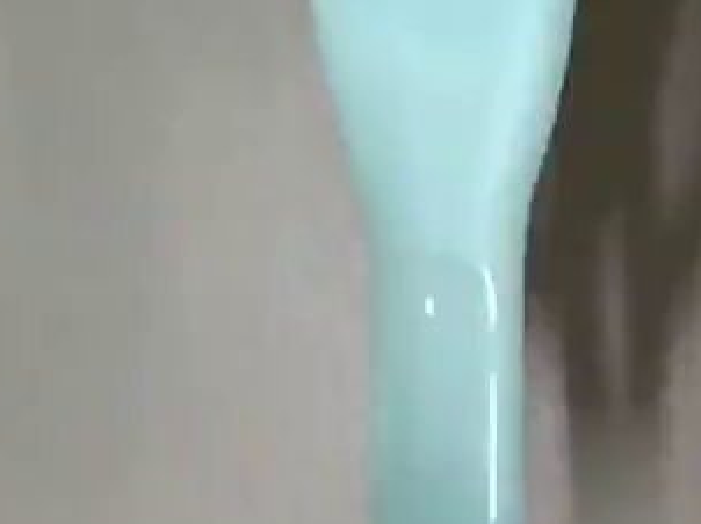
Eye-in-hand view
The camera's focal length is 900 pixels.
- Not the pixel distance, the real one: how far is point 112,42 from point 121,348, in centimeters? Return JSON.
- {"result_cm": 7.8}
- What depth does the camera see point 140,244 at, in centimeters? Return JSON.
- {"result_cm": 24.4}
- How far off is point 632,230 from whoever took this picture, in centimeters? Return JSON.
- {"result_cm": 20.4}
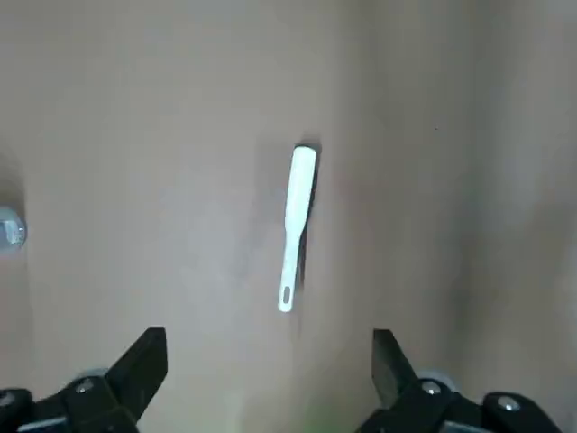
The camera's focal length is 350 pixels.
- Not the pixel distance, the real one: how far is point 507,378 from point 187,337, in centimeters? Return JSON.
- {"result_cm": 63.5}
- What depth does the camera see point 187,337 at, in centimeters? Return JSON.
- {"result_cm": 67.3}
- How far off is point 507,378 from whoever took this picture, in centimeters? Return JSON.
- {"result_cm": 68.9}
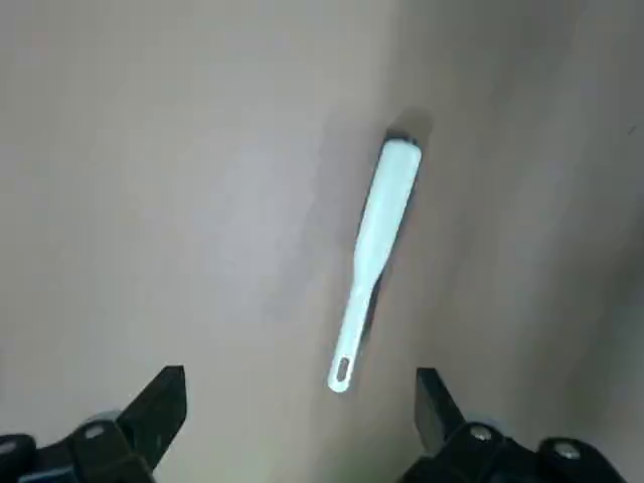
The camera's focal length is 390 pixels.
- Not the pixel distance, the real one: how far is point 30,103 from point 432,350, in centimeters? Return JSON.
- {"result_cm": 56.3}
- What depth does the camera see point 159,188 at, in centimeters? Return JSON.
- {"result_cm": 46.2}
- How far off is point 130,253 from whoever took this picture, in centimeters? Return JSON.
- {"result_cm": 49.3}
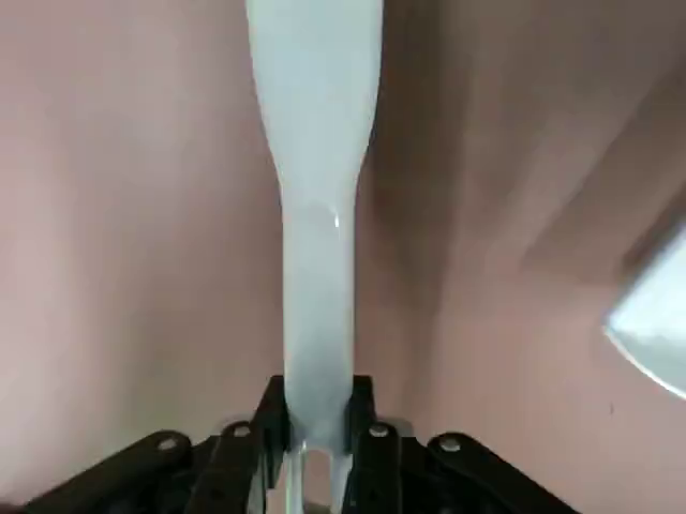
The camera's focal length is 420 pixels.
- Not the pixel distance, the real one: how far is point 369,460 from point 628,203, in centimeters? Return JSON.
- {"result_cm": 23.1}
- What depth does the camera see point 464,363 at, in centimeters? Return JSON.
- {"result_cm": 31.6}
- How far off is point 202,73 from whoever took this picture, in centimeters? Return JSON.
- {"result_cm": 24.7}
